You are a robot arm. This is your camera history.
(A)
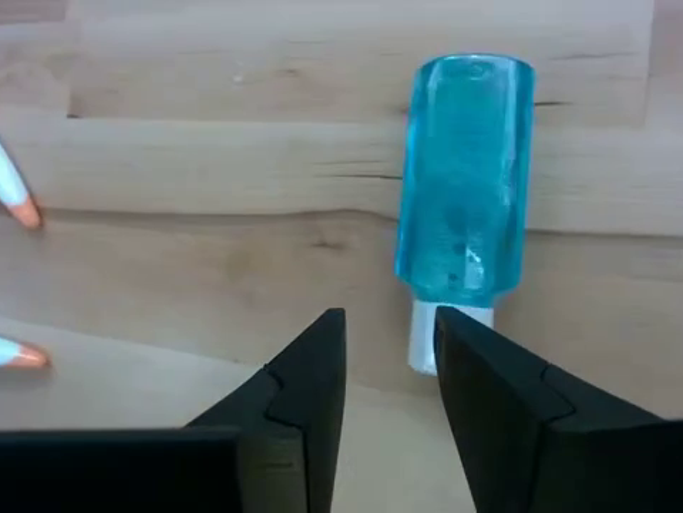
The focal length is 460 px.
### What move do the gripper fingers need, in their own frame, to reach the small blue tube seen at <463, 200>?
I'd say 18 mm to the right, 25 mm up and 25 mm forward.

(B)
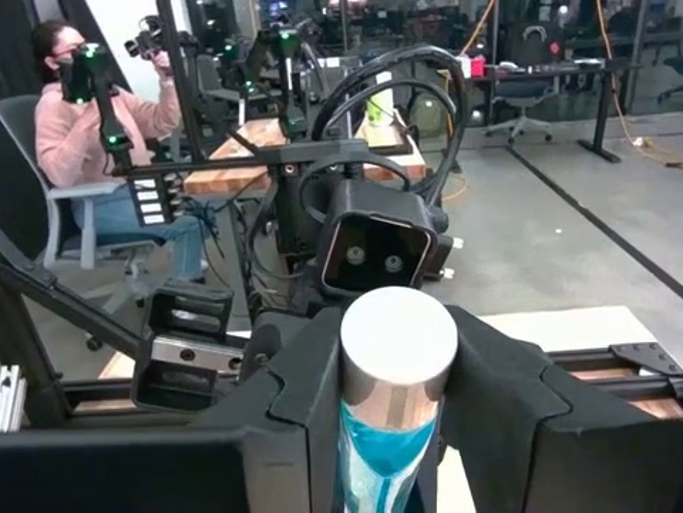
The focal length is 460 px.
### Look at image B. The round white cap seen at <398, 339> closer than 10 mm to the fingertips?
no

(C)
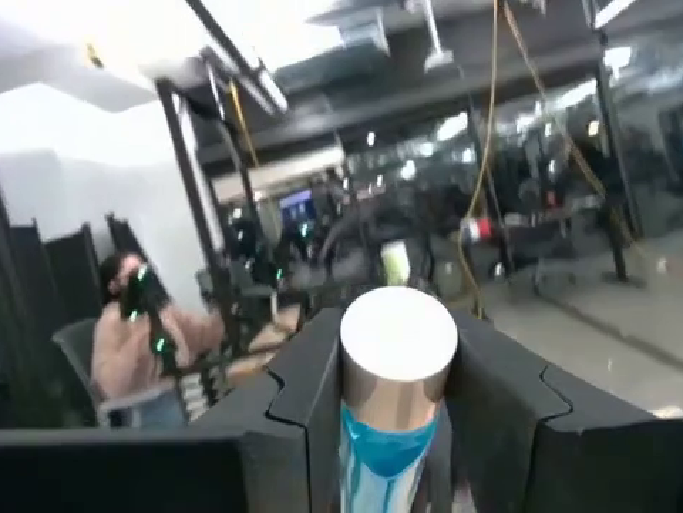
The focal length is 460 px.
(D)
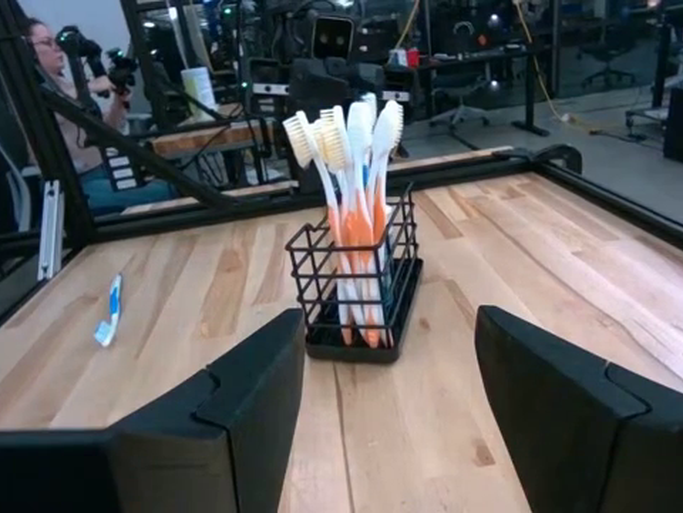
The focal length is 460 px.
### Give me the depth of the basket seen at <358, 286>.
About 343 mm from the camera.

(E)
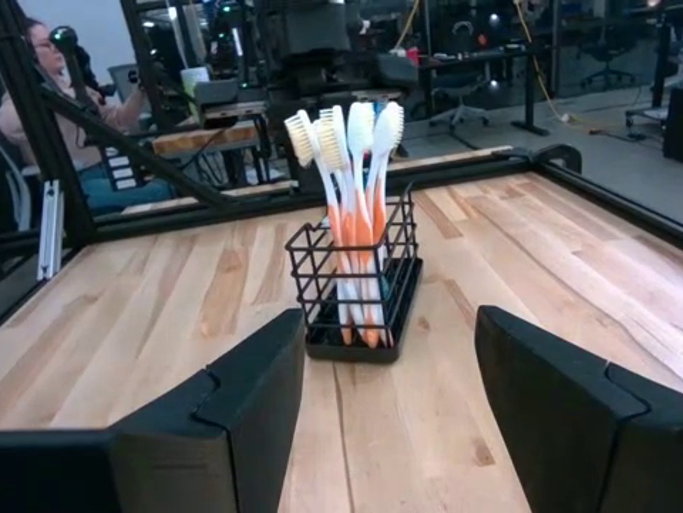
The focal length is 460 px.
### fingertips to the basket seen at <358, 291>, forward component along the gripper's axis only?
Estimated 217 mm.

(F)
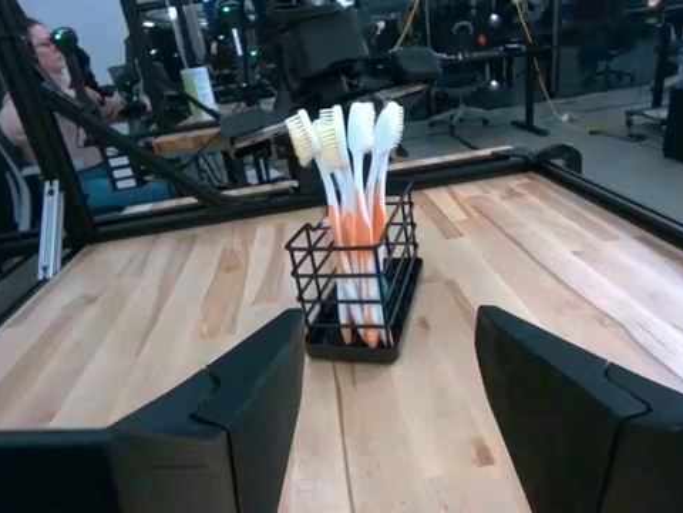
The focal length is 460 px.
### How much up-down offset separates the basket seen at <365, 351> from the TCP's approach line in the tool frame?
You need 144 mm down.

